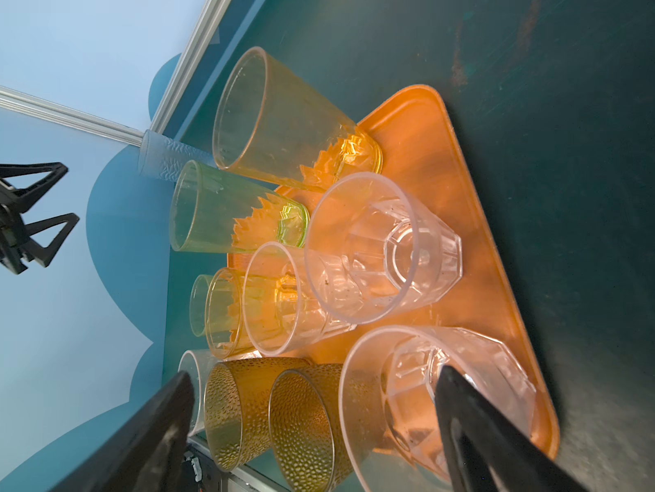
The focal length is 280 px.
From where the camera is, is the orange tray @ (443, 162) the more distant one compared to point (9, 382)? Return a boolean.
False
